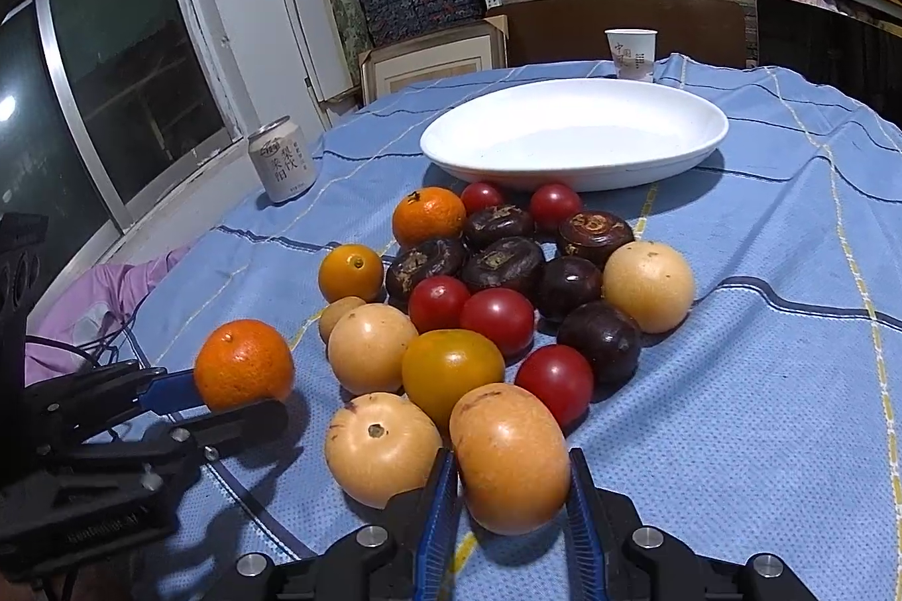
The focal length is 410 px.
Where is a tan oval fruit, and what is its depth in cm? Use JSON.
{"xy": [509, 456], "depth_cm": 10.2}
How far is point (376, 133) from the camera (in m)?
0.471
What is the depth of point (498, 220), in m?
0.215
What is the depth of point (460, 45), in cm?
115.7
